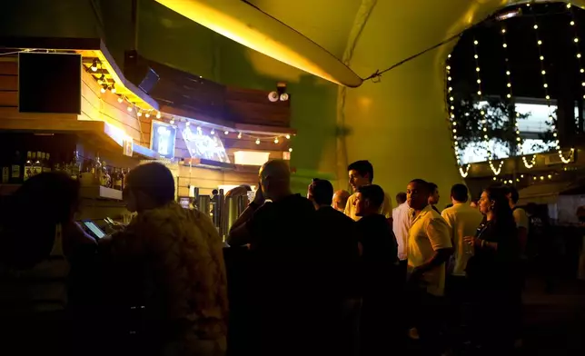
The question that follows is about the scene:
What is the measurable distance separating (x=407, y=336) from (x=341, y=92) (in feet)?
15.0

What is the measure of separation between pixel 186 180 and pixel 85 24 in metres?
2.23

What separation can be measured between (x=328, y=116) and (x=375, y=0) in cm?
181

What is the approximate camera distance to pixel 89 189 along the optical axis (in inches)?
172

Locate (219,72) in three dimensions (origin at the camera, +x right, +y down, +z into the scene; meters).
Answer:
(-1.05, -1.52, 8.48)

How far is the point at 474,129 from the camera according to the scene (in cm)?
2508

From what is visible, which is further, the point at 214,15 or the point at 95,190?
the point at 214,15

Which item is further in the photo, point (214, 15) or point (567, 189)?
point (567, 189)

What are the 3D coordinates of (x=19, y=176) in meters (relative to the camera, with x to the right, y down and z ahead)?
(-2.07, -0.01, 4.48)

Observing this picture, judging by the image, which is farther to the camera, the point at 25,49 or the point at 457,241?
the point at 457,241

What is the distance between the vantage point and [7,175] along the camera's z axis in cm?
447

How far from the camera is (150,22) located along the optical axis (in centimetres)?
756

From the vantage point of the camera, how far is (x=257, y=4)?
8.18 meters

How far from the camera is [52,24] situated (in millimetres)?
6973

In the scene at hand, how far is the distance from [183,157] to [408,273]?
10.8ft

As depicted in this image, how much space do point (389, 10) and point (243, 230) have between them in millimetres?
6188

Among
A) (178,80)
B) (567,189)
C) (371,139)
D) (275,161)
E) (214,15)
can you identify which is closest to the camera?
(275,161)

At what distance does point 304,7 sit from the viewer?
8359 millimetres

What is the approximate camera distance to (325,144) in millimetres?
8984

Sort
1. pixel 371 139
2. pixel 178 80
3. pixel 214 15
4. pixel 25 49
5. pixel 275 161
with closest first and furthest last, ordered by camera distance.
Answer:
pixel 275 161 < pixel 25 49 < pixel 214 15 < pixel 178 80 < pixel 371 139

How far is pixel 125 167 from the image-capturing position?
645cm

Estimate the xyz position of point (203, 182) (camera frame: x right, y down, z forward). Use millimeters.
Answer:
(-1166, 66, 7781)

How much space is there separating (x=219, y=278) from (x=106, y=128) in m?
2.47
